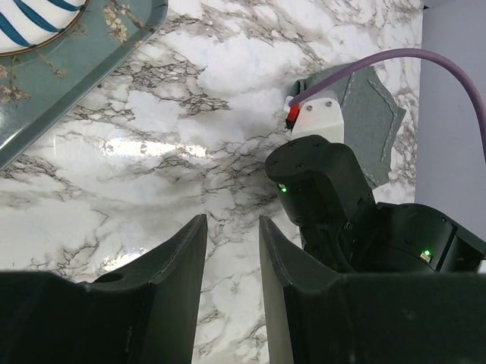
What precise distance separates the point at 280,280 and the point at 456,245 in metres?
0.212

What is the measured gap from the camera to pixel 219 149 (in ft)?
1.214

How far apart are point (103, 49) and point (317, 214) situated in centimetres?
24.8

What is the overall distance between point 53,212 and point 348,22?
0.540 metres

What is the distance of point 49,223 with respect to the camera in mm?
264

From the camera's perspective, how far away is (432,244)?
0.216 m

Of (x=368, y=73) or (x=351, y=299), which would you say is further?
(x=368, y=73)

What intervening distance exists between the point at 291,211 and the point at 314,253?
0.047 m

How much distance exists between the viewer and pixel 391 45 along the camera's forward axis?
0.617 metres

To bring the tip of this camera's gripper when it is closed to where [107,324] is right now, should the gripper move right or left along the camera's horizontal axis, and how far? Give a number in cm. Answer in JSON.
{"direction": "left", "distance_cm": 1.7}

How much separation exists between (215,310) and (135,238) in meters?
0.148

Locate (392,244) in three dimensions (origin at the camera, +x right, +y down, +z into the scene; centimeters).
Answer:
(11.2, 4.4, 22.3)

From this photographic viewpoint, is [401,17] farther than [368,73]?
Yes

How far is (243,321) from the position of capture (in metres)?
0.410

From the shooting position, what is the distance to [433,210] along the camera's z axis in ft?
0.763

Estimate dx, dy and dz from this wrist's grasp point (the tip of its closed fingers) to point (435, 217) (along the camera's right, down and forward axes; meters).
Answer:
(0.154, 0.006, 0.079)

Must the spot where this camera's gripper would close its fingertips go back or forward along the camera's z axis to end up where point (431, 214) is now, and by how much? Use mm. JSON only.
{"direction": "forward", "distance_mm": 81}

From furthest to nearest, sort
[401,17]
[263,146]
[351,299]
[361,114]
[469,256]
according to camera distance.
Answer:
[401,17] > [361,114] > [263,146] > [469,256] > [351,299]

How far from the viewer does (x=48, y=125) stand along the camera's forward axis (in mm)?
245

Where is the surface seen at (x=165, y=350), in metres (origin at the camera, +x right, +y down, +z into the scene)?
(-0.020, 0.041, 0.074)

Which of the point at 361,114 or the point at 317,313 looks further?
the point at 361,114

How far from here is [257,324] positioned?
427 millimetres

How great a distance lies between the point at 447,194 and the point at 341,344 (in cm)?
80.5

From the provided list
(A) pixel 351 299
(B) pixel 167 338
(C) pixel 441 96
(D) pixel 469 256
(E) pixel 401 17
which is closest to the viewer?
(A) pixel 351 299

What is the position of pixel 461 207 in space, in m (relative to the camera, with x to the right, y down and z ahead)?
(0.495, 0.050, 0.673)

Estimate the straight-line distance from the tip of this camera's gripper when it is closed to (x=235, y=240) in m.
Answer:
0.251

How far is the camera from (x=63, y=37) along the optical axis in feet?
0.842
